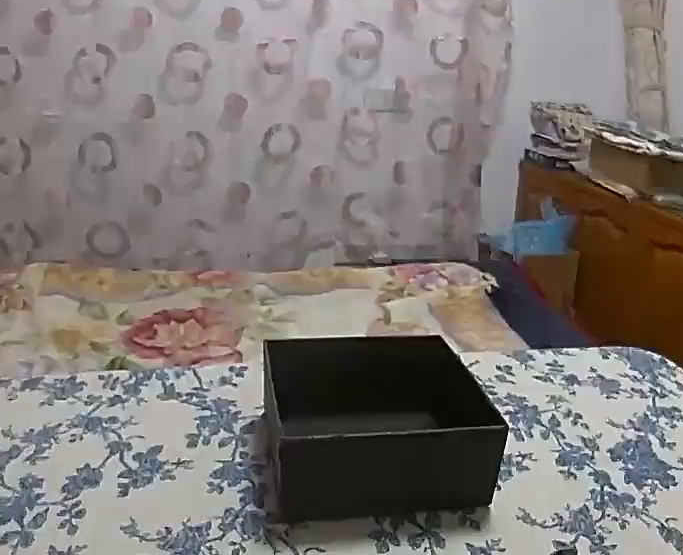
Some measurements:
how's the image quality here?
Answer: soft and a bit smeary, low detail
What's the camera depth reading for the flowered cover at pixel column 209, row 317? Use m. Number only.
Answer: 1.32
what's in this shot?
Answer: An empty black square box on a white cloth with blue flowers, with a floral-covered bed, a patterned curtain and a cluttered wooden cabinet behind it.
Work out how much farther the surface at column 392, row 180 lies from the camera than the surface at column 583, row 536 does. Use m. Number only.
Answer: 2.01
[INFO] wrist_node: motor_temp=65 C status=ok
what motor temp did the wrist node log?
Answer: The wrist node logged a motor temp of 65 C.
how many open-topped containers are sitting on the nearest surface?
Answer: just one
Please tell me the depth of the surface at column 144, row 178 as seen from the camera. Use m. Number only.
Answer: 2.11
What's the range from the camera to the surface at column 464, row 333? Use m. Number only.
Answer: 1.30
